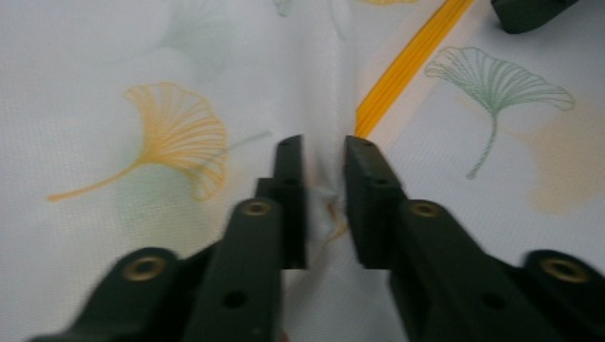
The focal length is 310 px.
Operator: which is nearer, the surface at (93, 53) or the surface at (304, 287)
Robot: the surface at (304, 287)
Operator: How far into the scene is the surface at (537, 133), counting from the camera, in centimeters?
Robot: 11.8 cm
Operator: Which one's nearer, the yellow zipper at (407, 67) or the surface at (23, 312)?
Robot: the surface at (23, 312)
Operator: Depth-wise, the surface at (507, 13) or the surface at (564, 234): which comes first?
Robot: the surface at (564, 234)
Operator: What's the camera depth reading for the surface at (297, 107), in centimeters?
Robot: 11.5 cm
Operator: How far off is the surface at (507, 13) from the yellow zipper at (407, 67), in centimeters?
Robot: 4.7 cm
Operator: How far off is the surface at (537, 133) from the surface at (564, 234), in centimeters?
Robot: 3.9 cm
